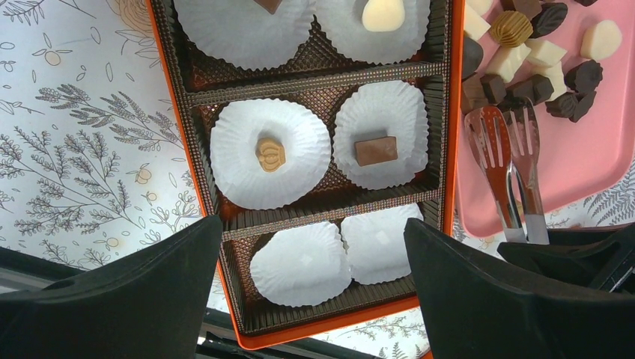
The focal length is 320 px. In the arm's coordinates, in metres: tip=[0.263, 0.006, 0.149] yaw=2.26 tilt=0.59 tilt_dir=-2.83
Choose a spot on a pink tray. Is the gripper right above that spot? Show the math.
Pink tray: pixel (587, 146)
Going straight down, the gripper lands at: (280, 159)
Error right in the image ≈ 0.346 m
Error up in the image ≈ -0.008 m (measured in the arm's xy plane; from this camera angle, the point appears above the landing spot)
Image right, in the arm's axes = (cos(yaw), sin(yaw)) = (cos(2.26), sin(2.26)) = (-0.636, 0.772)
Image up, in the arm's axes = (-sin(yaw), cos(yaw)) = (-0.772, -0.636)
Move = error right × image right + error up × image up = 0.346 × (-0.636, 0.772) + (-0.008) × (-0.772, -0.636) = (-0.214, 0.272) m
New position = tip + move = (0.263, 0.006) + (-0.214, 0.272) = (0.049, 0.278) m
Length of the move = √((-0.214)² + 0.272²) = 0.346 m
Lined up (within 0.02 m)? 0.346 ≥ 0.02, so no
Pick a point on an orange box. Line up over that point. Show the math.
Orange box: pixel (252, 342)
Going straight down, the gripper lands at: (280, 159)
Error right in the image ≈ -0.033 m
Error up in the image ≈ -0.156 m
Image right, in the arm's axes = (cos(yaw), sin(yaw)) = (cos(2.26), sin(2.26)) = (-0.636, 0.772)
Image up, in the arm's axes = (-sin(yaw), cos(yaw)) = (-0.772, -0.636)
Move = error right × image right + error up × image up = -0.033 × (-0.636, 0.772) + (-0.156) × (-0.772, -0.636) = (0.141, 0.074) m
New position = tip + move = (0.263, 0.006) + (0.141, 0.074) = (0.404, 0.080) m
Length of the move = √(0.141² + 0.074²) = 0.159 m
Already lined up (within 0.02 m)? 0.159 ≥ 0.02, so no
